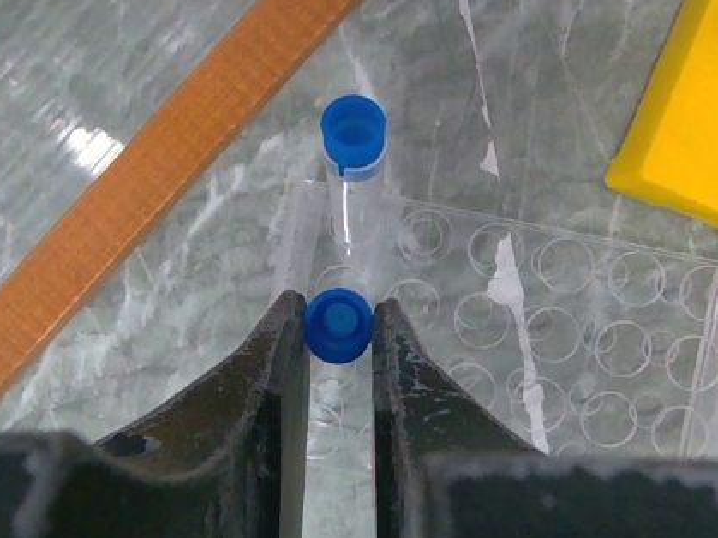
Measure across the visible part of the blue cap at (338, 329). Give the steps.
Actual size ~ 1.4 cm
Edge pixels: (338, 288), (338, 364)
Size in pixels = 364 - 288 = 76 px
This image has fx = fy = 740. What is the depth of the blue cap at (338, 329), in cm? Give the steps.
Distance = focal length * actual size / size in pixels = 740 * 1.4 / 76 = 13.6 cm
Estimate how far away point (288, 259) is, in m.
0.231
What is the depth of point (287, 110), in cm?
23.1
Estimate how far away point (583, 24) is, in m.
0.228
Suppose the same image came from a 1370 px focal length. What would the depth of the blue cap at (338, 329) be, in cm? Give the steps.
Distance = focal length * actual size / size in pixels = 1370 * 1.4 / 76 = 25.2 cm
